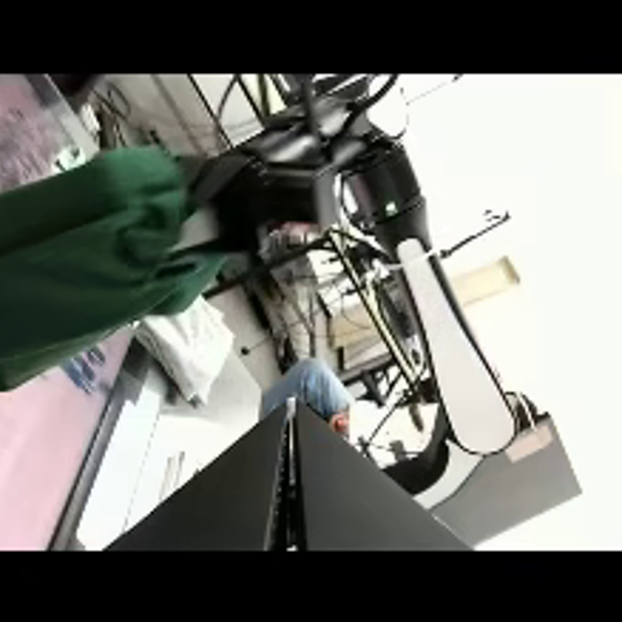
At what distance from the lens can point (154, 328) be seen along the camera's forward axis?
2.833 ft

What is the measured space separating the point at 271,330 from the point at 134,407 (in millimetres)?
2530

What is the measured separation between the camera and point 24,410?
654 mm

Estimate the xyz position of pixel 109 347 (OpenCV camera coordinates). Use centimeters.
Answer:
(-24.9, 4.6, 83.6)

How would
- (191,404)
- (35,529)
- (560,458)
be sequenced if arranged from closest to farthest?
(35,529) < (191,404) < (560,458)

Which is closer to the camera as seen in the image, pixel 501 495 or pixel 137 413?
pixel 137 413

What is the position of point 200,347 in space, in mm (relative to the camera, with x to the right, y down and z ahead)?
(-153, 51, 938)

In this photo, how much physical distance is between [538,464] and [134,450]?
1097 mm

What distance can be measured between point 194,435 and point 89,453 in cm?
22.5

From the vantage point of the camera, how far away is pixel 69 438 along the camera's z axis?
699mm

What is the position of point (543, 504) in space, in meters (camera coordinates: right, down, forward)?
(0.564, 0.469, 1.663)

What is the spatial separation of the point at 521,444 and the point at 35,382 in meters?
1.165

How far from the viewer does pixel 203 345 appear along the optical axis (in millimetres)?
943

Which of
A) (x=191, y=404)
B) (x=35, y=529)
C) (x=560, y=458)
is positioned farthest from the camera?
(x=560, y=458)

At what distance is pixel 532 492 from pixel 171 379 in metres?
1.060

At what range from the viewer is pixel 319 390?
2462mm

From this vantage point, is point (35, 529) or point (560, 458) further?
point (560, 458)

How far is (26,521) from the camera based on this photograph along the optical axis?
1.973 feet

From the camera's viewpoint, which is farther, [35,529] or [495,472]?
[495,472]

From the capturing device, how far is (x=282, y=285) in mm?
3554

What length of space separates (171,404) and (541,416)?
2.971 ft

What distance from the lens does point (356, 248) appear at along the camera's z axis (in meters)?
2.713

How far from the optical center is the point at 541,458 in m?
1.576
